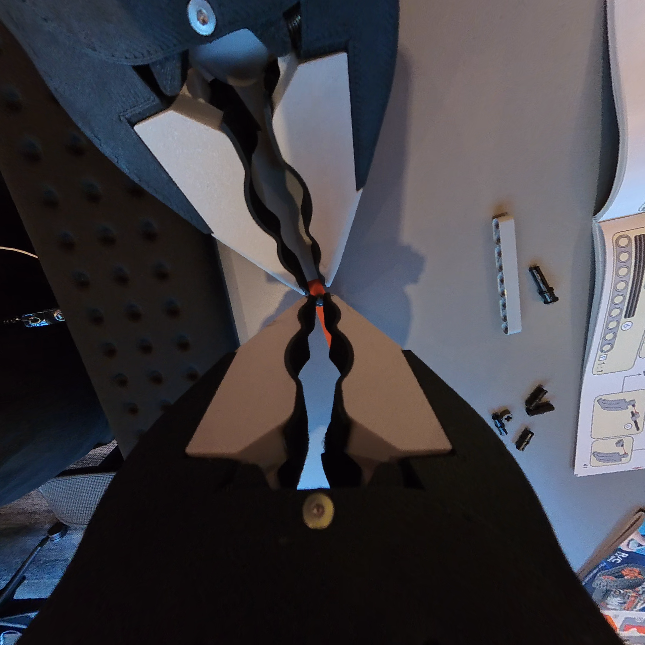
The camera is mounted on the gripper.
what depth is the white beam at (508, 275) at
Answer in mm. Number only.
157

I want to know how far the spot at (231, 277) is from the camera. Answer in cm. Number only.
17

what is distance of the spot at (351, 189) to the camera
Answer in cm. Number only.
10

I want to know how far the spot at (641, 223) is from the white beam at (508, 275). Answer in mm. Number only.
71

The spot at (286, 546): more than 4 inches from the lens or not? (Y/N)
N

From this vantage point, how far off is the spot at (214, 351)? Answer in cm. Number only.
17

